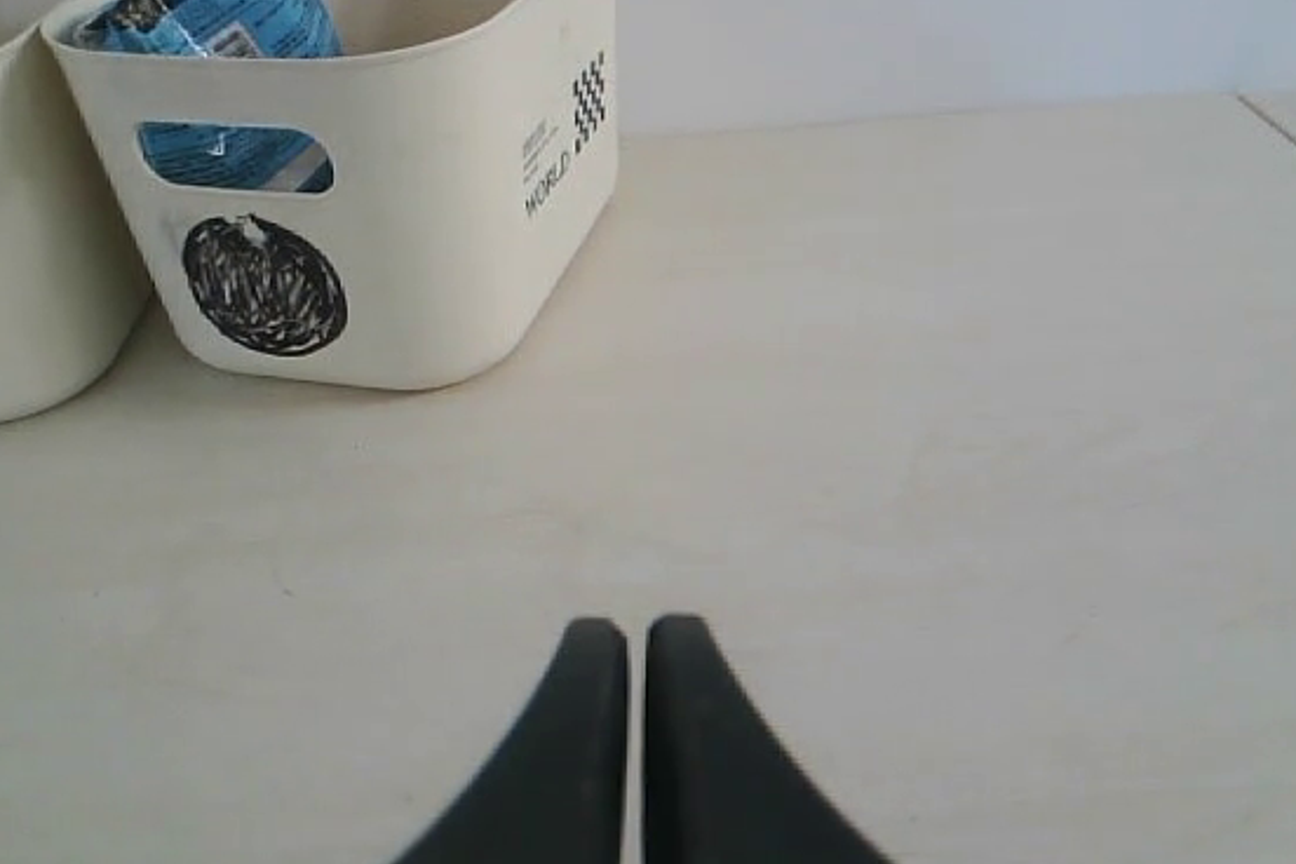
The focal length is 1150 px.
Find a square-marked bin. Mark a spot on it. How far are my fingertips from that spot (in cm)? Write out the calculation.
Where the fingertips would meet: pixel (644, 694), depth ≈ 12.0 cm
Square-marked bin: pixel (461, 118), depth ≈ 40.9 cm
Ahead = object depth − fingertip depth = 40.9 − 12.0 = 28.9 cm
Right of the fingertips ≈ -6.6 cm
Down from the fingertips ≈ -12.7 cm
Distance = √(ahead² + right² + down²) = √(28.9² + (-6.6)² + (-12.7)²) = 32.2 cm
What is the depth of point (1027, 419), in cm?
43.8
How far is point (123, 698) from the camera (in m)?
0.35
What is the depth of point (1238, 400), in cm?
44.1
